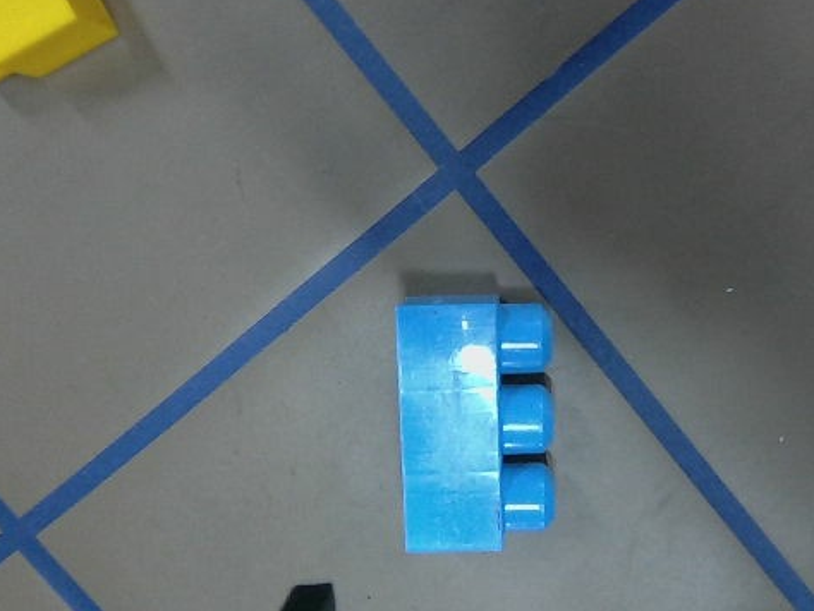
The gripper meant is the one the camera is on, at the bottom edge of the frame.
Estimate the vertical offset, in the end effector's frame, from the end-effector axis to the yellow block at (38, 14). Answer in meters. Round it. Up by 0.15 m.
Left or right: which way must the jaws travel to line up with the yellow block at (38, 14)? Left.
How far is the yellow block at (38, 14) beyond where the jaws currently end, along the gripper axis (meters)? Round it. 0.13 m.
